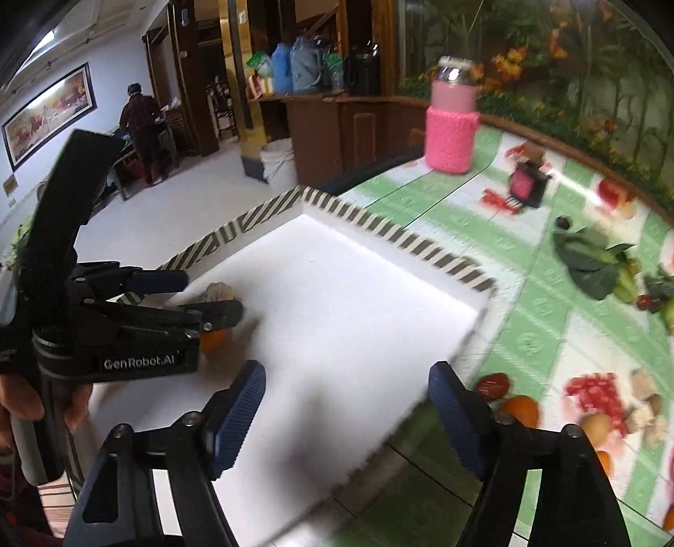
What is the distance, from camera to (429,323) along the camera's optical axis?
0.189 meters

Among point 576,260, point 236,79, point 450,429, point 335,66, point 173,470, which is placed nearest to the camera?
point 173,470

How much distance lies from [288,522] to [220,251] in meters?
0.235

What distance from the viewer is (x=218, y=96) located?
3.302 meters

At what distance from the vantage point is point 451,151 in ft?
1.149

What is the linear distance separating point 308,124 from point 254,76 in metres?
0.661

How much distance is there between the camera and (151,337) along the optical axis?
9.1cm

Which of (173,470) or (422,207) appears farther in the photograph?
(422,207)

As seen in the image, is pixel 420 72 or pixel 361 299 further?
pixel 420 72

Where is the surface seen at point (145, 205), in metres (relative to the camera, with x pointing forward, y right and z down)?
(2.231, -1.982, -0.748)

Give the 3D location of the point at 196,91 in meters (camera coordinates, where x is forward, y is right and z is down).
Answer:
(2.514, -1.793, -2.355)

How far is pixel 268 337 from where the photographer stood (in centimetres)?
19.1

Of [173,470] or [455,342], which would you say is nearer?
[173,470]

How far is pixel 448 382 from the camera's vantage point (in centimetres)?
8.9

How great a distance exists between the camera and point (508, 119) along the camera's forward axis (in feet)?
2.742

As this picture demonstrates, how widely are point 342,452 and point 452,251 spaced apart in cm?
20.5

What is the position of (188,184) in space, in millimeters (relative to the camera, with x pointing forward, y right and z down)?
(2389, -1539, -940)

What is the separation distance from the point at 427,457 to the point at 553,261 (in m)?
0.250

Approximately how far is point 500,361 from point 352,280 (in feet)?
0.446

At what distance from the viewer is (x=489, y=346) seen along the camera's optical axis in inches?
6.79

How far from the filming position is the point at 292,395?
15.8 cm

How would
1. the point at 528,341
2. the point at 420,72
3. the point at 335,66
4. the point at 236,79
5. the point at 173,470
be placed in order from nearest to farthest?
the point at 173,470 → the point at 528,341 → the point at 420,72 → the point at 335,66 → the point at 236,79

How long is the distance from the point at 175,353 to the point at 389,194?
302mm
